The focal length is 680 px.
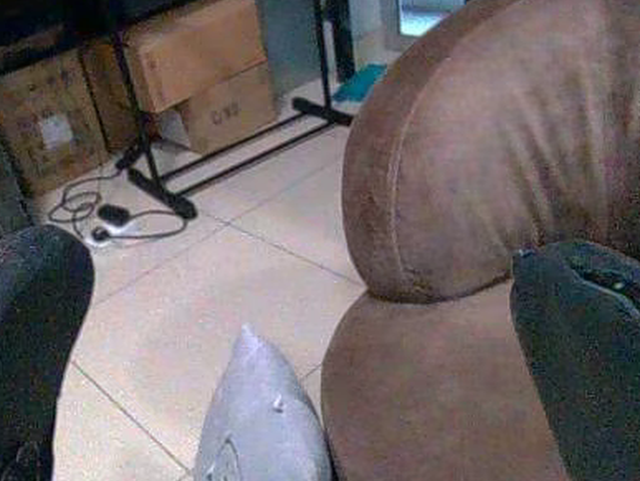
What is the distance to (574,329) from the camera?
88 millimetres

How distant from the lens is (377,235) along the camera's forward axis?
786 millimetres

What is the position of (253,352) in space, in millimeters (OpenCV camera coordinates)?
(-81, 136, 815)

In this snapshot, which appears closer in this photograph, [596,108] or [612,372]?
[612,372]

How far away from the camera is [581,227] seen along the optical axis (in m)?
0.844

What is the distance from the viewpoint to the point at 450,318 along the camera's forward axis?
79.6cm

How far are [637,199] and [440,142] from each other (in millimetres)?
242

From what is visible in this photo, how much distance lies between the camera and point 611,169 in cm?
80.9

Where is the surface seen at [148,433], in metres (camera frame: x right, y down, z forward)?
(-0.312, 0.351, 1.207)

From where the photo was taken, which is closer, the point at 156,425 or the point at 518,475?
the point at 518,475

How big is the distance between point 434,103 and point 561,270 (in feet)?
2.280

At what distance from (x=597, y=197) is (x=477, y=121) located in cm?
17.7

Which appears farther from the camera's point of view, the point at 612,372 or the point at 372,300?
the point at 372,300

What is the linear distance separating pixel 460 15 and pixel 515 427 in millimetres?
476

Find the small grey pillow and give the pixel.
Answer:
[260, 473]

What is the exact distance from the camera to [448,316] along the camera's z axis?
79.6 centimetres

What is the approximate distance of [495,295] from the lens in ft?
2.720

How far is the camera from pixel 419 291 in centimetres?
82.2
